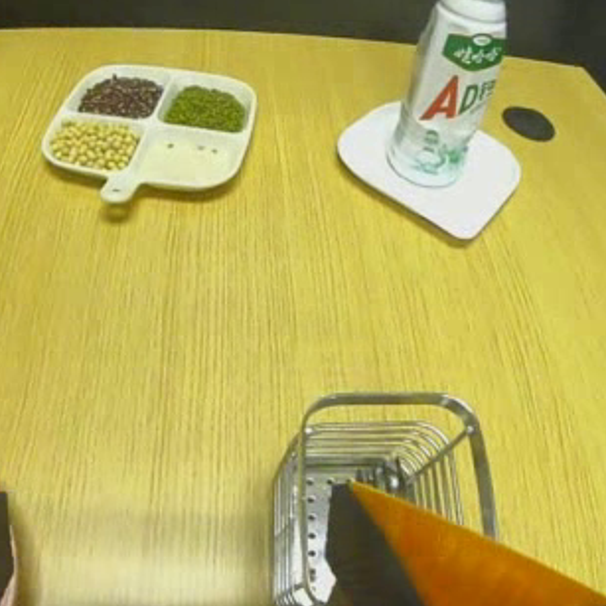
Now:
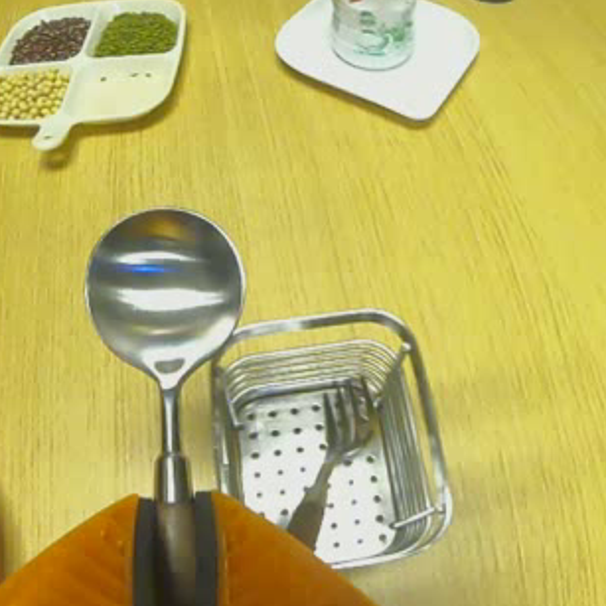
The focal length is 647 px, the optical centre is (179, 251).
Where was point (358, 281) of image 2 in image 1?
[393, 375]
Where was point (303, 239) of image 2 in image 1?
[346, 330]
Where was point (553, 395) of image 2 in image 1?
[550, 496]
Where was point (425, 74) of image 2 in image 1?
[470, 196]
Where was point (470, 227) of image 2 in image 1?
[494, 340]
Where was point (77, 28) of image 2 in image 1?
[149, 91]
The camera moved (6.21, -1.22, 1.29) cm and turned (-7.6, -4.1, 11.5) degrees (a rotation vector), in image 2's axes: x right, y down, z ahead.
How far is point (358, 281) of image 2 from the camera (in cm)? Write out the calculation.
Match in image 1: (393, 375)
Lens distortion: too large to triangulate
Depth by eye ≈ 34.5 cm
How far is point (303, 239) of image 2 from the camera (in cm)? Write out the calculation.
Match in image 1: (346, 330)
Lens distortion: too large to triangulate
Depth by eye ≈ 36.9 cm
